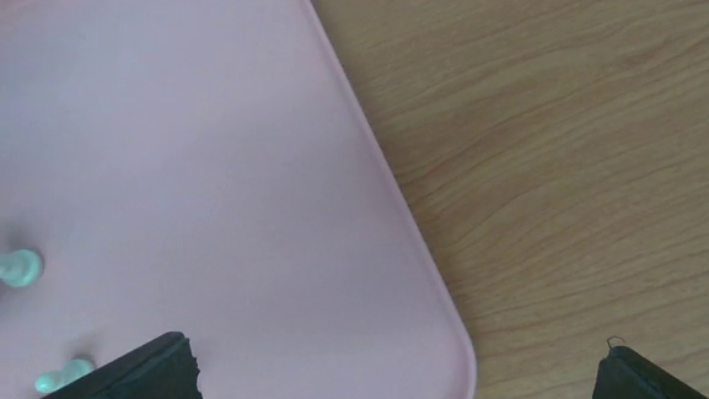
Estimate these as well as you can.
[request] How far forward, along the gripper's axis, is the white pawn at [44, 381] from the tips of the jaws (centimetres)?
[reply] 8.3 centimetres
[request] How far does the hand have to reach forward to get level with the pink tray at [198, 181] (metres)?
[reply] 0.146 metres
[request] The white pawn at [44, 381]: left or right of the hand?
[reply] left
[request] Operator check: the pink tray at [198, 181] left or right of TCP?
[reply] left
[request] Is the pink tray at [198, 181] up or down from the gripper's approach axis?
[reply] down
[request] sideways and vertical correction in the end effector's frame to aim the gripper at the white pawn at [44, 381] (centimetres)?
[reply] 16.0 centimetres to the left / 9.5 centimetres down
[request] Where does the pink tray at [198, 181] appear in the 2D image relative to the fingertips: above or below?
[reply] above
